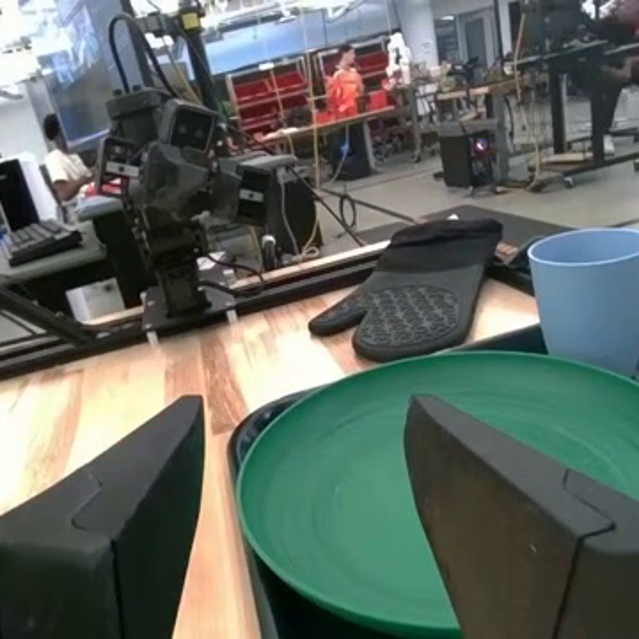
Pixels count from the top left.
| fingertips → the cup | 15 in. |
| forward reach from fingertips to the plate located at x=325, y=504 | 8 in. |
| the plate left/right of gripper | Right. |
